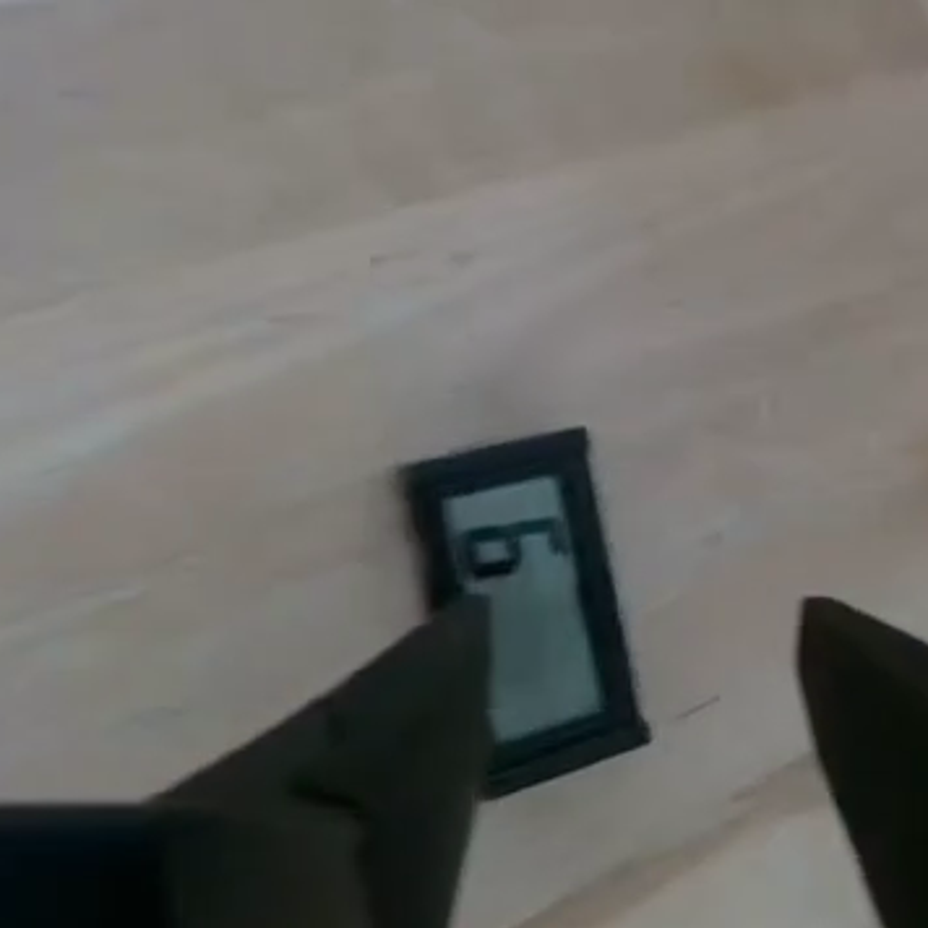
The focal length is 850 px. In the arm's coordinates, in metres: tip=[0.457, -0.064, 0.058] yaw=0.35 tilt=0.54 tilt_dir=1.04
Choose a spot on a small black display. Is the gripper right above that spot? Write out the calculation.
Small black display: pixel (525, 608)
Spot straight below the gripper: (521, 586)
Error right in the image ≈ 0.002 m
Error up in the image ≈ -0.004 m
Image right, in the arm's axes = (cos(yaw), sin(yaw)) = (cos(0.35), sin(0.35)) = (0.939, 0.343)
Image up, in the arm's axes = (-sin(yaw), cos(yaw)) = (-0.343, 0.939)
Move = error right · image right + error up · image up = 0.002 · (0.939, 0.343) + (-0.004) · (-0.343, 0.939) = (0.003, -0.003) m
Goal = tip + move = (0.457, -0.064) + (0.003, -0.003) = (0.460, -0.067) m
Length of the move = √(0.003² + (-0.003)²) = 0.004 m
Lined up (within 0.02 m)? 0.004 < 0.02, so yes
